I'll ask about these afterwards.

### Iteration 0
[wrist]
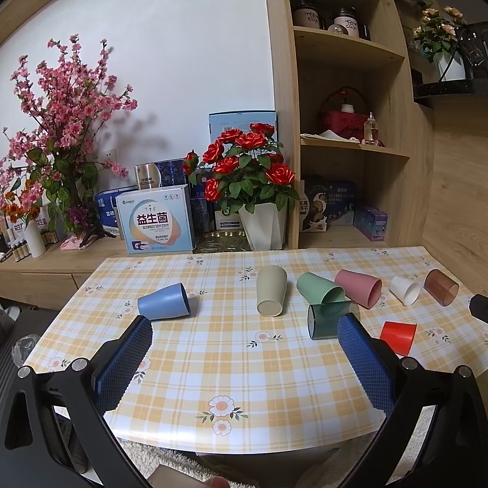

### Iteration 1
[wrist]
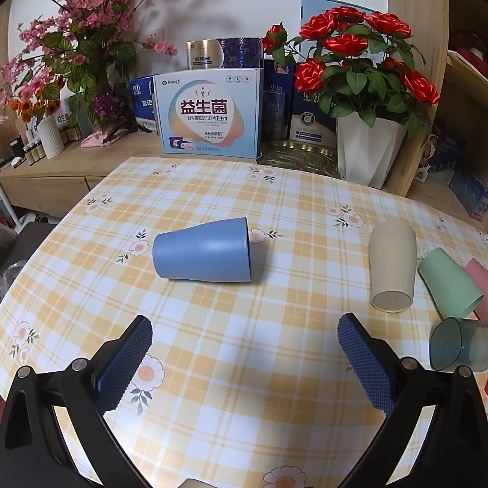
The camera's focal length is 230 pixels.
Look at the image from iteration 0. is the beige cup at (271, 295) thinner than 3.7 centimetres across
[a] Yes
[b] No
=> b
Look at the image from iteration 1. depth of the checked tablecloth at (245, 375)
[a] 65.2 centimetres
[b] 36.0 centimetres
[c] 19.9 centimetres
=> c
